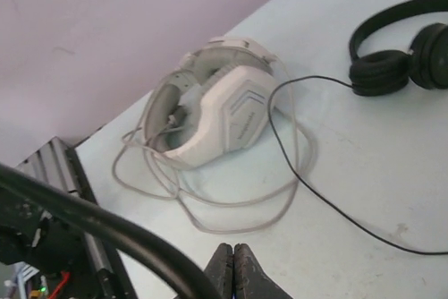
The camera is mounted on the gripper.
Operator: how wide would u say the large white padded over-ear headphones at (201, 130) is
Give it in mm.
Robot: 197 mm
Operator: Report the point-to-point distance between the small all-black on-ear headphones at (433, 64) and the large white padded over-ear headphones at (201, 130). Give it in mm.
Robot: 266 mm
